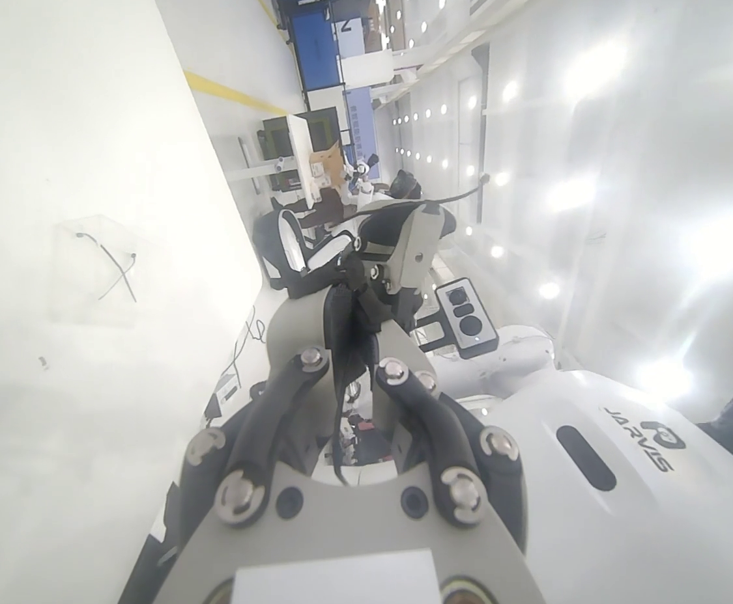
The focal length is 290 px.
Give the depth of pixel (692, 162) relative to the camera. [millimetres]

2990 millimetres.

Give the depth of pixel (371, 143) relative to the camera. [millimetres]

6104 millimetres.

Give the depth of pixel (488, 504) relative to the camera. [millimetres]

62 millimetres.

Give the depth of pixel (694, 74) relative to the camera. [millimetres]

2871 millimetres.

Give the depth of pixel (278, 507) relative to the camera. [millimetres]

61 millimetres.

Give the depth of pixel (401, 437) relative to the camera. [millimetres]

85 millimetres.

